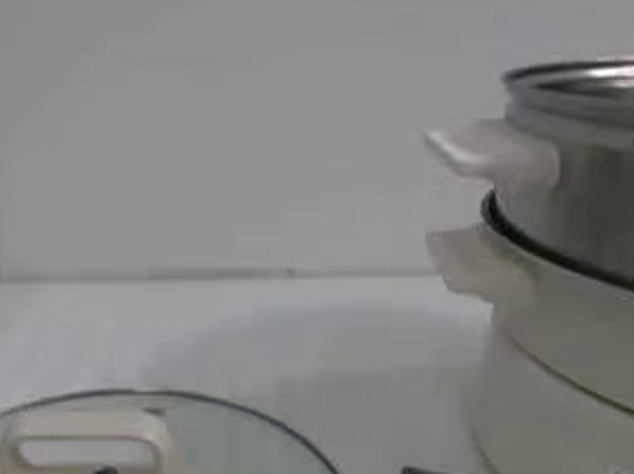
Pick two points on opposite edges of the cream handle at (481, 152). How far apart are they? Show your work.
Actual size ~ 5.7 cm
Edges: (431, 150), (556, 155)
Size in the image = sqrt((556 - 431)**2 + (155 - 150)**2) = 125 px
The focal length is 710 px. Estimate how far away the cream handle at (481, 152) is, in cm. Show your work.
Distance from the camera = focal length * actual size / size in the image = 710 * 5.7 / 125 = 32.4 cm
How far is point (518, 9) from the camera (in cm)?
62.1
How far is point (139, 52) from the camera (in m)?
0.648
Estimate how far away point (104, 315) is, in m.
0.652
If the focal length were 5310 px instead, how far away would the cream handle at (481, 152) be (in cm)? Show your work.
Distance from the camera = focal length * actual size / size in the image = 5310 * 5.7 / 125 = 242.1 cm
